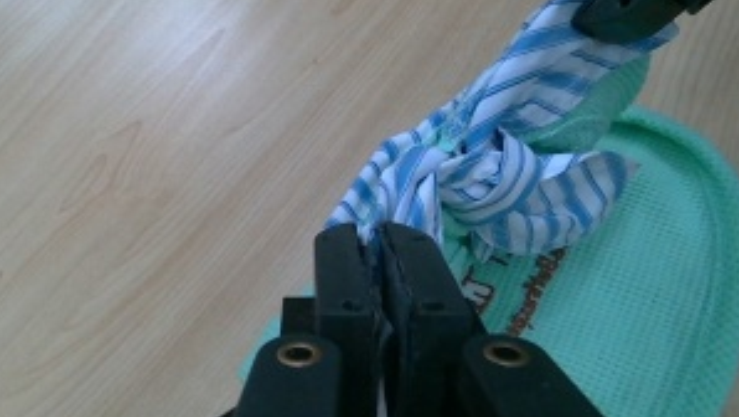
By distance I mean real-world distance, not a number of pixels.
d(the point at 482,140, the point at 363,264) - 5.4 centimetres.
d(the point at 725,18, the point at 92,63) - 32.0 centimetres.
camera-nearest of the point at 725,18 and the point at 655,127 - The point at 655,127.
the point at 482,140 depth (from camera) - 13.5 centimetres.
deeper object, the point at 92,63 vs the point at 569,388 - The point at 92,63.
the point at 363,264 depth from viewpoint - 9.7 centimetres.
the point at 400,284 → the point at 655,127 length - 18.5 centimetres.
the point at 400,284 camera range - 8.5 centimetres.
